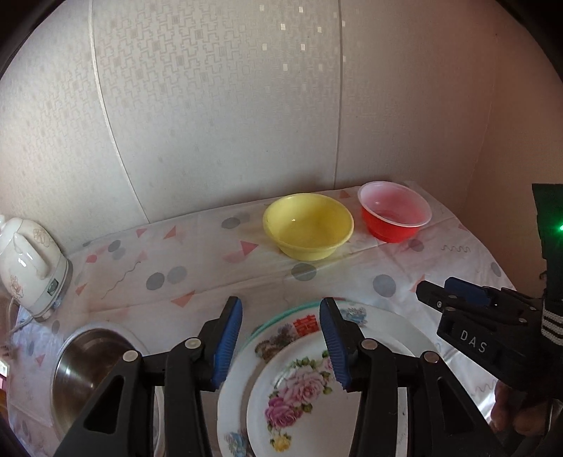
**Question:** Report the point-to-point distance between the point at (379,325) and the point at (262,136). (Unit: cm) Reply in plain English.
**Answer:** The vector from the point at (379,325) to the point at (262,136) has a length of 32.0 cm.

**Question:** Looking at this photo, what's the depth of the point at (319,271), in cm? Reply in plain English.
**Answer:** The distance between the lens and the point at (319,271) is 25.9 cm.

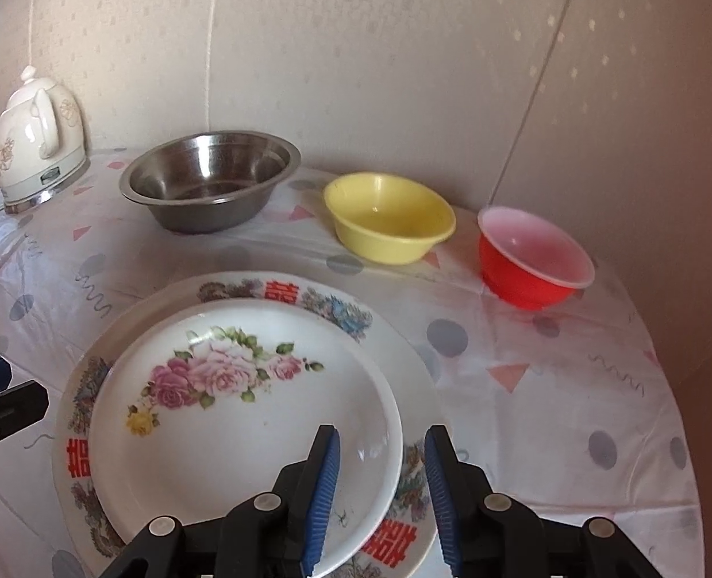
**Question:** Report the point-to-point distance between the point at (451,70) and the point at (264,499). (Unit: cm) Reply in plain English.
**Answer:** The vector from the point at (451,70) to the point at (264,499) has a length of 42.0 cm.

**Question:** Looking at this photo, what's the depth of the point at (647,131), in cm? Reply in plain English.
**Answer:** The distance between the lens and the point at (647,131) is 31.1 cm.

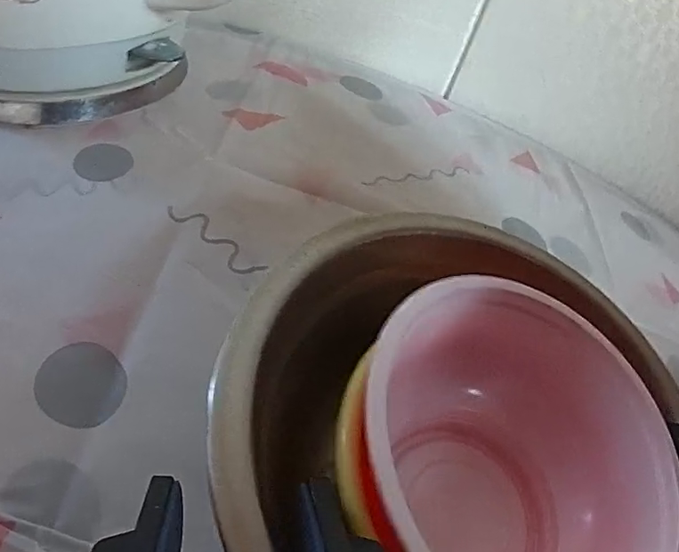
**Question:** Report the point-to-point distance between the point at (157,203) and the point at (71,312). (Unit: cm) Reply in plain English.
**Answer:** The vector from the point at (157,203) to the point at (71,312) has a length of 6.7 cm.

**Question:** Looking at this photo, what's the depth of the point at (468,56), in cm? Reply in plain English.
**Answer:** The distance between the lens and the point at (468,56) is 38.2 cm.

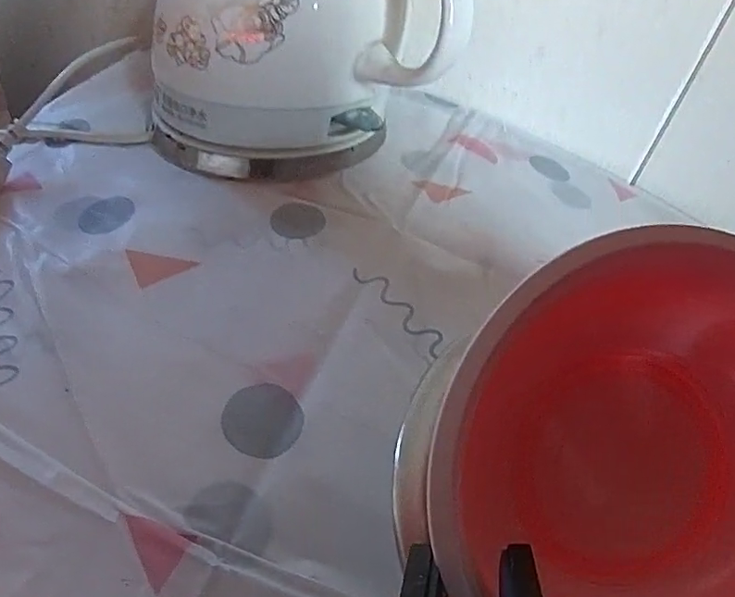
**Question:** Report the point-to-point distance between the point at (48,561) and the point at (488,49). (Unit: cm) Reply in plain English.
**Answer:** The vector from the point at (48,561) to the point at (488,49) has a length of 39.7 cm.

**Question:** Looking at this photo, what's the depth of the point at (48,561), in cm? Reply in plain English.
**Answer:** The distance between the lens and the point at (48,561) is 14.6 cm.

